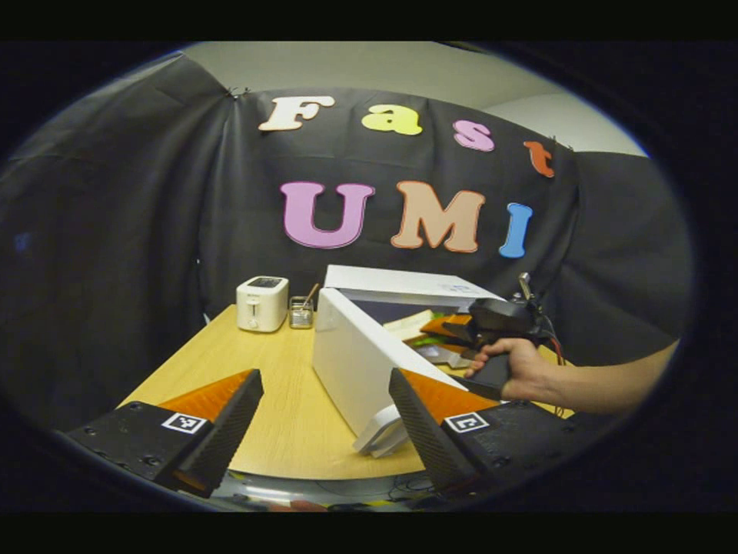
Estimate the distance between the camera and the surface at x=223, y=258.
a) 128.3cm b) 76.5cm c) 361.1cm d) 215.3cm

b

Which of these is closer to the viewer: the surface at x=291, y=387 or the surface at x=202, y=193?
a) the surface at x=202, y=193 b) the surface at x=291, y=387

b

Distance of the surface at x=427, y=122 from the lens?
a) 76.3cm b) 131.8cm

a

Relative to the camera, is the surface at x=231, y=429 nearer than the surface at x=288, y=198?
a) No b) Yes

b

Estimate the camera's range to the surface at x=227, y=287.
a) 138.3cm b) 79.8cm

b

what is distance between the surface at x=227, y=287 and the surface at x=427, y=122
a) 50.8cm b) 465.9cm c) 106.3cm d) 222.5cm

c

